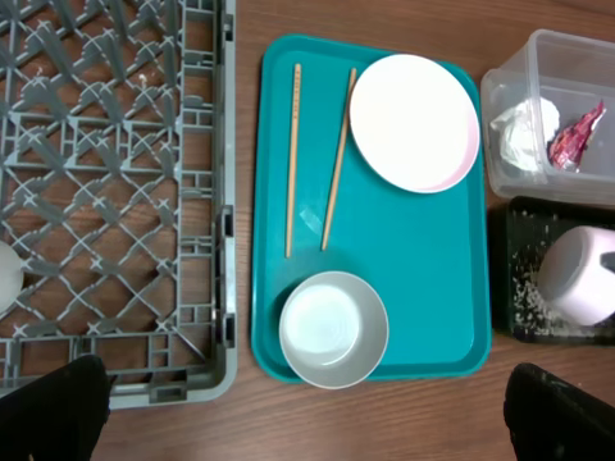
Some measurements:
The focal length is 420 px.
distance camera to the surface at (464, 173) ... 539 mm
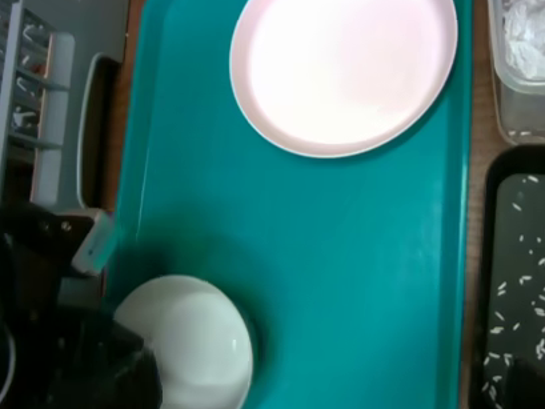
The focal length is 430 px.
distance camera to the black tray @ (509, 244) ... 284 mm
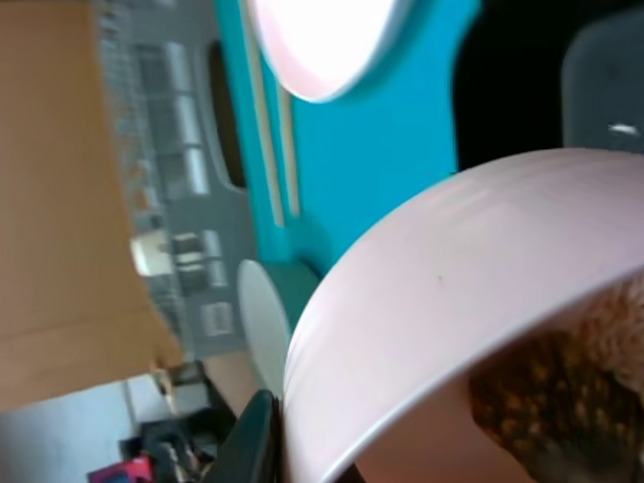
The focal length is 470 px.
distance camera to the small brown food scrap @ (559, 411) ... 107 mm
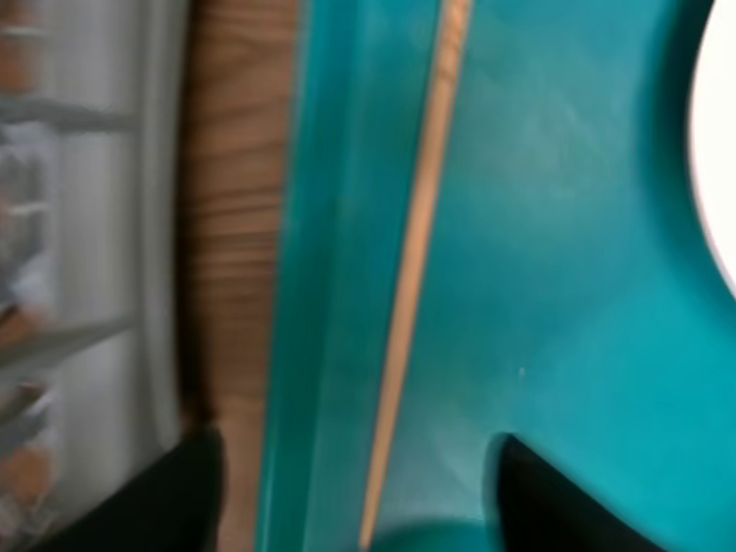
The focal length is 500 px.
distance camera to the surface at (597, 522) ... 62 mm
